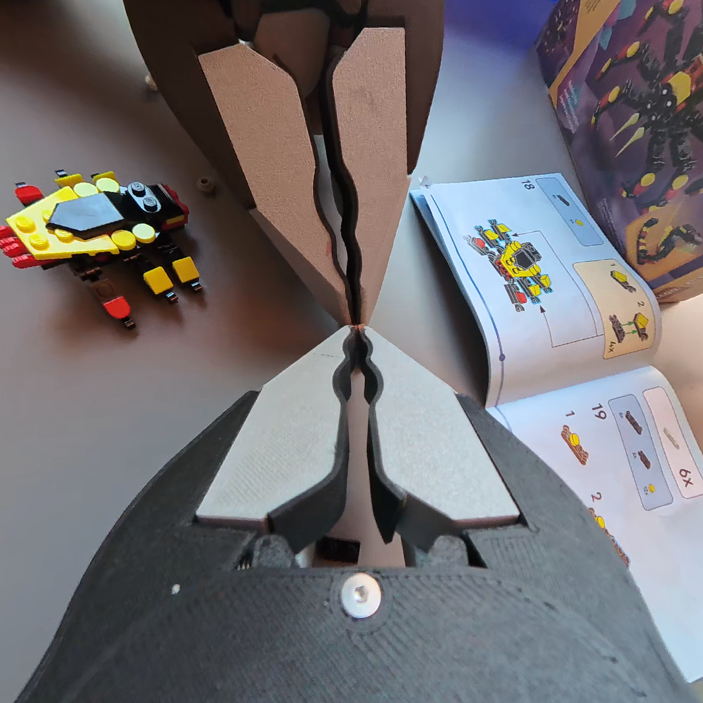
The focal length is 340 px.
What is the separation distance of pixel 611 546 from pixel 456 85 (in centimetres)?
26.4

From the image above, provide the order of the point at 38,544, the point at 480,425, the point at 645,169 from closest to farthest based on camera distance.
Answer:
the point at 480,425, the point at 38,544, the point at 645,169

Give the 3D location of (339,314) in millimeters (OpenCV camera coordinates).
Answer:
(-5, -15, 146)

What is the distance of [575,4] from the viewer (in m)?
0.206

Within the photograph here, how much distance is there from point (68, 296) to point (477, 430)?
0.176m

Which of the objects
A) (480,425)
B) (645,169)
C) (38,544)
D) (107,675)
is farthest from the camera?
(645,169)

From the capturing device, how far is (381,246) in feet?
0.435

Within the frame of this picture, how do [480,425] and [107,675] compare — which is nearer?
[107,675]

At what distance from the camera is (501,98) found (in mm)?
225

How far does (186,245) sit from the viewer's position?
0.551 ft

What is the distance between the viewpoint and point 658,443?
0.166 m

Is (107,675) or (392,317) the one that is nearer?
(107,675)

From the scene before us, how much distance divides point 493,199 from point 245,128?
0.143 m

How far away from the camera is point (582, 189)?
0.696 feet

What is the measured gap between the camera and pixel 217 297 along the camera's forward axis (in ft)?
0.534

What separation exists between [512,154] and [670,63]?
0.073 m

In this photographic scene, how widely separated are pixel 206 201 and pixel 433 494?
6.91 inches

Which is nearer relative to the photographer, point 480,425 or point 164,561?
point 164,561

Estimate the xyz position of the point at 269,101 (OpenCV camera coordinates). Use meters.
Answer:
(-0.025, -0.076, 0.106)

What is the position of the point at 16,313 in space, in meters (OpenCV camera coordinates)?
(-0.142, -0.016, 0.149)

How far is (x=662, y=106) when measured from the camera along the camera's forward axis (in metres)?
0.163

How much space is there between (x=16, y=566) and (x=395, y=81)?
8.41 inches

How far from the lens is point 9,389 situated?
140 mm
